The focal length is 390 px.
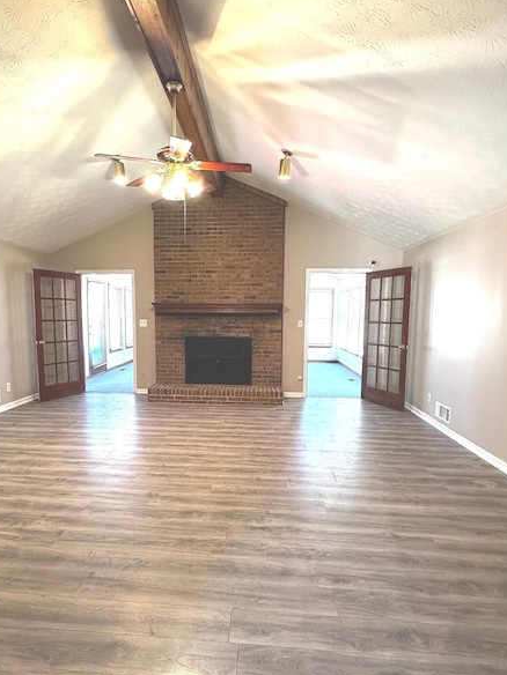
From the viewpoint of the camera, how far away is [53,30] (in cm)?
241

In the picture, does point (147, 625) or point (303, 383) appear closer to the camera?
point (147, 625)

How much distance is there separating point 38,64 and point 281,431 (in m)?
3.86

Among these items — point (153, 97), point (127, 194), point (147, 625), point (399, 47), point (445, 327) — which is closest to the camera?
point (147, 625)

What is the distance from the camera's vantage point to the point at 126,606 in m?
1.71

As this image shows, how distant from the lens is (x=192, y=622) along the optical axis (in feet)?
5.36

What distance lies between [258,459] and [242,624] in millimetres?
1962

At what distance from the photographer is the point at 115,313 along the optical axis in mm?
9325

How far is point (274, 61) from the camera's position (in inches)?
106

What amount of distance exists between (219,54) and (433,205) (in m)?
2.49

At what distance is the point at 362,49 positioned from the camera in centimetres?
231

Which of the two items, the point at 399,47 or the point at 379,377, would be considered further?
the point at 379,377

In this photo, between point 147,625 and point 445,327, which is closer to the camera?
point 147,625

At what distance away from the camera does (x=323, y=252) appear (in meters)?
6.27

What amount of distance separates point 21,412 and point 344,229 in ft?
17.7

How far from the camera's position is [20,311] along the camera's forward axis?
5.56 meters

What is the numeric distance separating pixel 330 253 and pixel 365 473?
382cm

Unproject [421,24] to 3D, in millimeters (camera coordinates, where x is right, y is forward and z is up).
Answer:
(797, 2039, 1495)

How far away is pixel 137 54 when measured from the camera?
9.56ft

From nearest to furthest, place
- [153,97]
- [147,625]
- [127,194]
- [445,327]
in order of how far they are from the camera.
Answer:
[147,625], [153,97], [445,327], [127,194]

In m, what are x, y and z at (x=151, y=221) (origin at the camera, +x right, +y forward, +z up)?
(-1.67, 6.30, 1.84)

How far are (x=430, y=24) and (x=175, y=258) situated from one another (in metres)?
4.75

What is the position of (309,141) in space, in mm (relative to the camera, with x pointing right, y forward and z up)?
(489, 3710, 1763)
